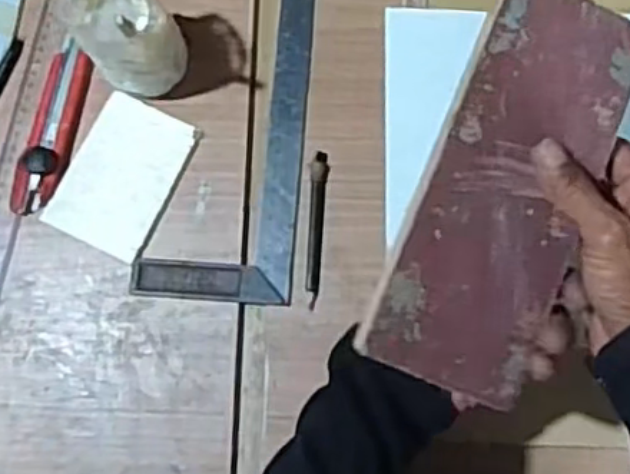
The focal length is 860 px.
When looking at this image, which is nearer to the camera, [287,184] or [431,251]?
[431,251]

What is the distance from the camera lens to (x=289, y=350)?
61.0 cm

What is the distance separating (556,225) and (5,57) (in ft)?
1.46

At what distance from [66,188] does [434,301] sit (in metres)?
0.33

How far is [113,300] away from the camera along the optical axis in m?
0.63

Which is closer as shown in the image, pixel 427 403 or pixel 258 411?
pixel 427 403

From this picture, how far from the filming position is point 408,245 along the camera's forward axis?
0.43 m

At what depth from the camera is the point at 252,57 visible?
2.160 ft

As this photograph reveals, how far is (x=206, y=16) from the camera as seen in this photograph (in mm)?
661

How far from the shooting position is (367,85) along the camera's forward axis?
2.085 ft

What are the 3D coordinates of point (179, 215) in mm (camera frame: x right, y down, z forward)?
(-99, -16, 636)

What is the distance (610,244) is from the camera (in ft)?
1.33

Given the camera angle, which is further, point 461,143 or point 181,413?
point 181,413

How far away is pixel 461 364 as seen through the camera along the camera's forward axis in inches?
17.09

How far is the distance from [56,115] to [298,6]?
0.655 ft

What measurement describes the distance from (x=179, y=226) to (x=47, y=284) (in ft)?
0.34

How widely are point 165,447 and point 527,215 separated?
1.040 feet

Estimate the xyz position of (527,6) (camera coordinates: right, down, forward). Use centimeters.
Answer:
(11.0, -11.9, 43.8)

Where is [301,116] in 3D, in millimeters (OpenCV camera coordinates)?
(-10, -90, 641)

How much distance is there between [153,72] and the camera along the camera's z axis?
60.6 cm

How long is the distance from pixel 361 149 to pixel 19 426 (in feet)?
1.02
